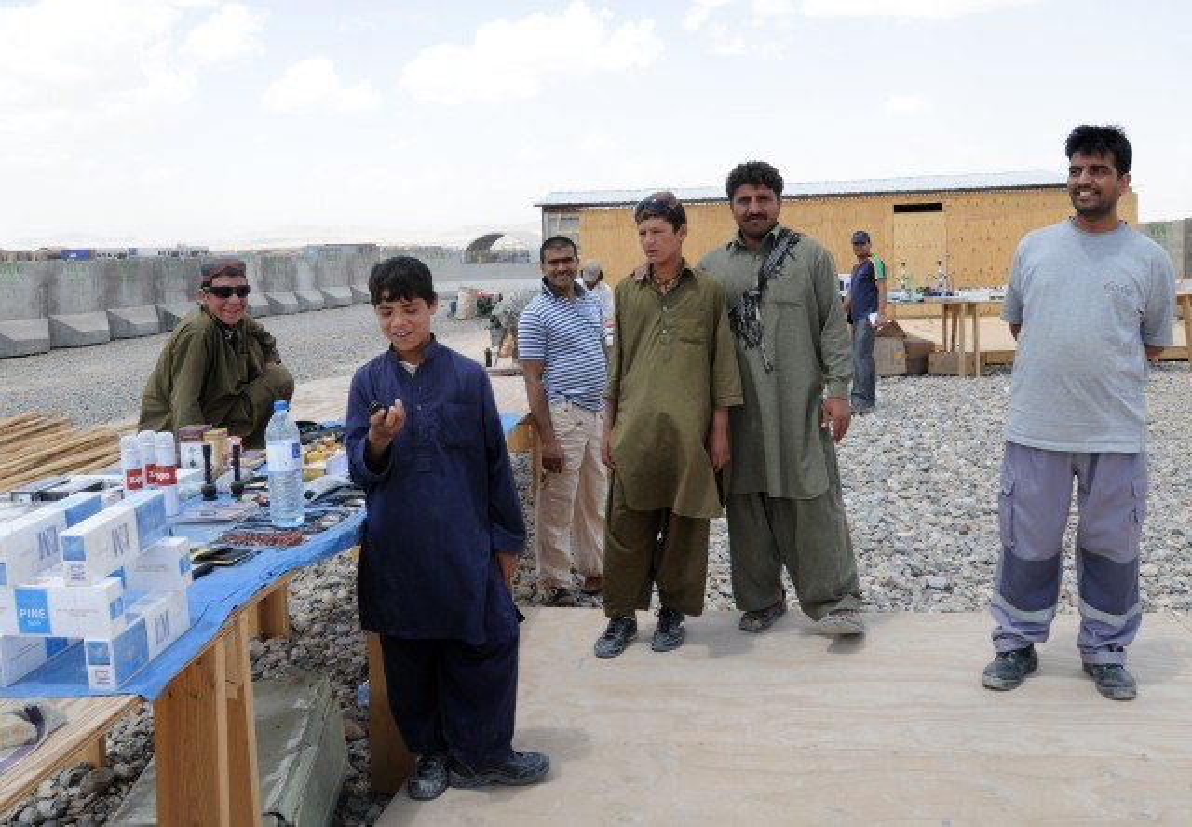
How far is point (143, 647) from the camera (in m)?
2.350
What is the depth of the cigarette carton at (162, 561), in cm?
251.8
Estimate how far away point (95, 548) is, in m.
2.271
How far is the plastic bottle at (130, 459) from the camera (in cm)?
340.0
